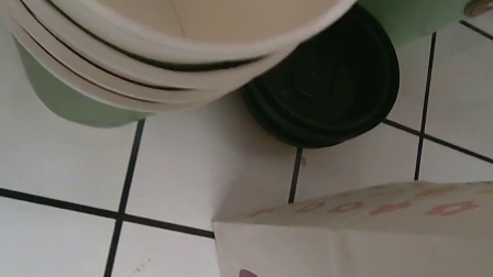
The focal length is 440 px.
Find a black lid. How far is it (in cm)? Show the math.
Position in the image: (333, 89)
Edges: (272, 133), (392, 46)
Span in the image = √((392 − 272)² + (133 − 46)²) = 148 px
Actual span ≈ 8.7 cm
Distance from the camera = focal length × actual span / span in the image = 440 × 8.7 / 148 = 25.9 cm
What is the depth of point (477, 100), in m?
0.339
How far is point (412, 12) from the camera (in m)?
0.237
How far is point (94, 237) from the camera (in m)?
0.220
